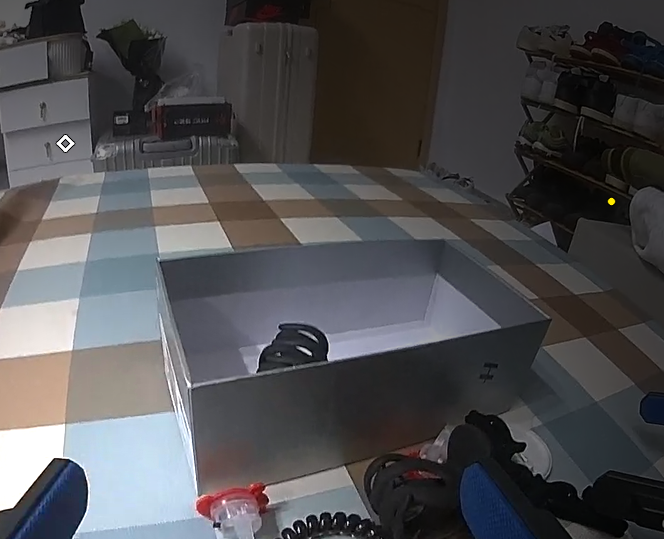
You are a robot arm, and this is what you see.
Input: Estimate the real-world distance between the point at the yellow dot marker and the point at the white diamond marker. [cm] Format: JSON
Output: {"answer_cm": 203.1}
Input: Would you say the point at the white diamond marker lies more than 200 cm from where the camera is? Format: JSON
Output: {"answer": false}
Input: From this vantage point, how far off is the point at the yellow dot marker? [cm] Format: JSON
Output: {"answer_cm": 144.1}
